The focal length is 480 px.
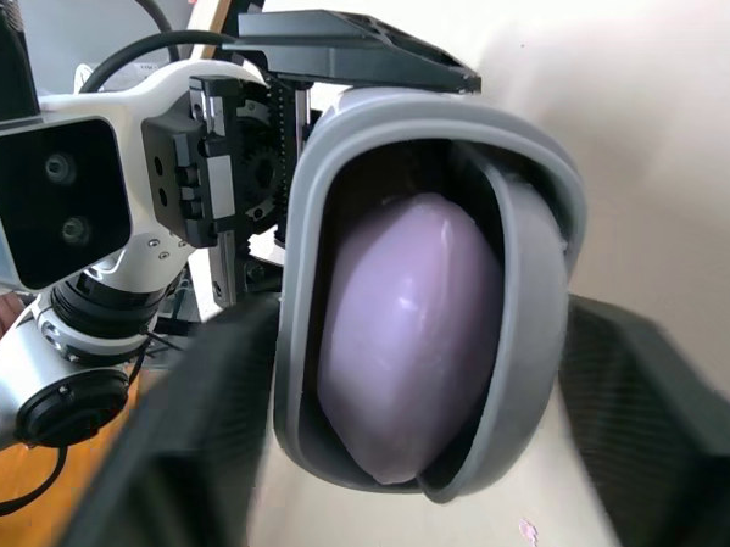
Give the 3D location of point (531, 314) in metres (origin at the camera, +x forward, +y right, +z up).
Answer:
(0.062, 0.022, -0.005)

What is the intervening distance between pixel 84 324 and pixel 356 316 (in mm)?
253

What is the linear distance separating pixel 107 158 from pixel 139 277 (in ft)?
0.396

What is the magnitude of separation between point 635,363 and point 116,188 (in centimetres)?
14.3

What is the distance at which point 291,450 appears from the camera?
0.256 feet

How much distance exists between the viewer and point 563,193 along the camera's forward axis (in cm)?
7.3

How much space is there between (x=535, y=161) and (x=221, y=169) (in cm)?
10.3

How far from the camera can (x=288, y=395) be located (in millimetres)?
75

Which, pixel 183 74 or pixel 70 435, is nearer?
pixel 183 74

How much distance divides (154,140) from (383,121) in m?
0.111

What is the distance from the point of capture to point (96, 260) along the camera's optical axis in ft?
0.474

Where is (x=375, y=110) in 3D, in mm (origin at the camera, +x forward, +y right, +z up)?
(67, 2, 23)

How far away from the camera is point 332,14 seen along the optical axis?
107 mm

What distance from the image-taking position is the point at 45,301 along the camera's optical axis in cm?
27.4

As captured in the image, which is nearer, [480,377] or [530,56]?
[480,377]

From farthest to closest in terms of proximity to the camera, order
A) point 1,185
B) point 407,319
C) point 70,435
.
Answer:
point 70,435
point 1,185
point 407,319

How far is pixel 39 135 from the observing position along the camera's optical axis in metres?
0.125

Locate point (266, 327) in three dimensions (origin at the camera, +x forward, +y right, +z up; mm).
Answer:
(77, -16, -9)

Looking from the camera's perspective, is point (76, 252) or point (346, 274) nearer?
point (346, 274)

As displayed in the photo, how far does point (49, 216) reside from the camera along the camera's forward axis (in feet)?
0.429

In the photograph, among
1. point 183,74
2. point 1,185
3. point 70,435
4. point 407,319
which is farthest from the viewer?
point 70,435

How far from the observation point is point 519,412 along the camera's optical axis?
0.064 meters
